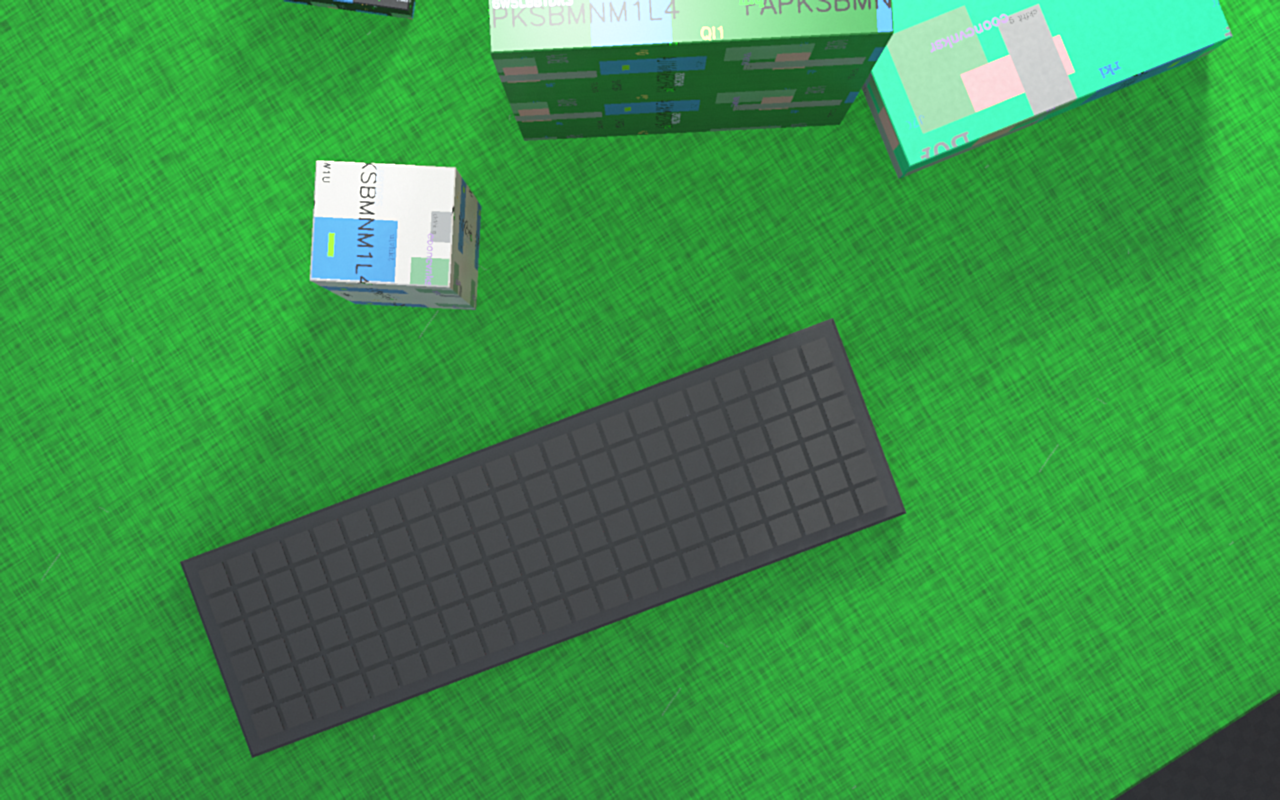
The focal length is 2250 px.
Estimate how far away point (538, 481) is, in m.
1.395
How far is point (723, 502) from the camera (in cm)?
139.8
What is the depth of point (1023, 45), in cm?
135.7
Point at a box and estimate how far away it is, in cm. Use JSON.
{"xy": [682, 63], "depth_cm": 116.4}
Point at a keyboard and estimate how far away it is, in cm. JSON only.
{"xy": [542, 537], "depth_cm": 139.8}
